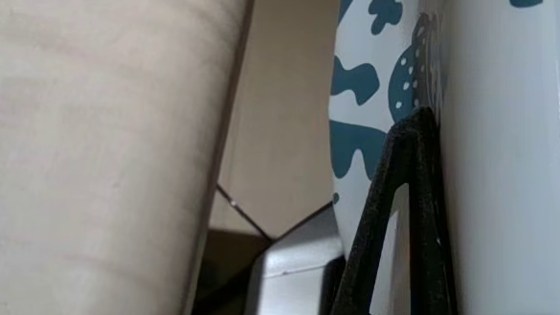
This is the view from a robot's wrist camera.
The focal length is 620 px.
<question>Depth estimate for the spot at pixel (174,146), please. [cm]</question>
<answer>29.6 centimeters</answer>
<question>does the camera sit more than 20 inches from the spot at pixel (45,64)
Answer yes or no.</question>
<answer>no</answer>
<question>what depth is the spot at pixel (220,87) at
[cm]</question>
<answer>33.2 centimeters</answer>
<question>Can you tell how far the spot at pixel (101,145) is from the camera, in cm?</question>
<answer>28.7 centimeters</answer>
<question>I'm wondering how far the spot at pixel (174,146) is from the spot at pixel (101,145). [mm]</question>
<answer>31 millimeters</answer>
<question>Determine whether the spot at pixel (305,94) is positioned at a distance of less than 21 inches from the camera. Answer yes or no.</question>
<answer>no</answer>
